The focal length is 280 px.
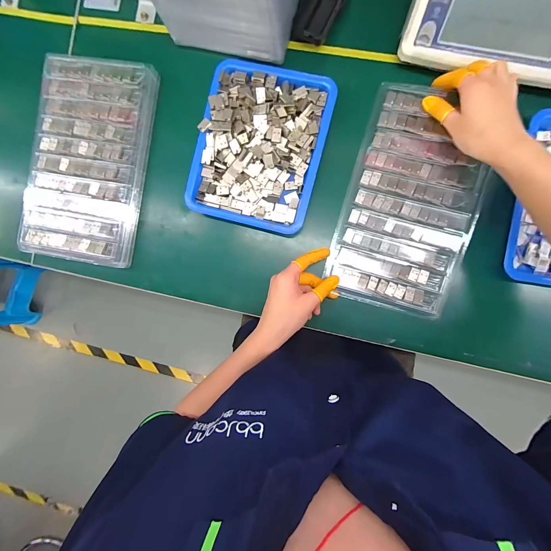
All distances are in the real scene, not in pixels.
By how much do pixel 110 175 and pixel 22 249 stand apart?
0.176 meters

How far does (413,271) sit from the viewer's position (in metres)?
0.383

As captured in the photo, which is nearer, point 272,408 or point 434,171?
point 272,408

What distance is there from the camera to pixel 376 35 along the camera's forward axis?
1.348 ft

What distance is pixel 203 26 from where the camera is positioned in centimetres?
37.6

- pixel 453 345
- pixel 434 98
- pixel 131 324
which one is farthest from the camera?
pixel 131 324

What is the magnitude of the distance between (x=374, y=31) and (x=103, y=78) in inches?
16.00

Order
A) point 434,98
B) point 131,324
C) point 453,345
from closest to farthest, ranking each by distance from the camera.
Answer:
point 434,98 → point 453,345 → point 131,324

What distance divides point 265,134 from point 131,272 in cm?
28.2

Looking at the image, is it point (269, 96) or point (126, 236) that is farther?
point (126, 236)

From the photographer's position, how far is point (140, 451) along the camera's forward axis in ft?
0.982

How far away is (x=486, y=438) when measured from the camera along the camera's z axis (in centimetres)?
24.4

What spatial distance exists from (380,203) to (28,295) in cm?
150.5

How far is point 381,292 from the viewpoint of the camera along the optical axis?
0.385 meters

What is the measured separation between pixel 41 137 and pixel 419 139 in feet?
1.798

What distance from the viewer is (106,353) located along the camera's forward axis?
4.096 feet

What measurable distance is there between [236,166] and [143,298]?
1.306 meters

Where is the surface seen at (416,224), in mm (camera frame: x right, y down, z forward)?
(193, -69, 381)

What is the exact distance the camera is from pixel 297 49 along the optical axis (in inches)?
15.81

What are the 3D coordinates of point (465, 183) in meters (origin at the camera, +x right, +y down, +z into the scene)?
(0.253, -0.123, 0.371)

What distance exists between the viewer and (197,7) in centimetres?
35.0

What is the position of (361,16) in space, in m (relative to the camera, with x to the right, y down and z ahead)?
(0.126, -0.382, 0.410)
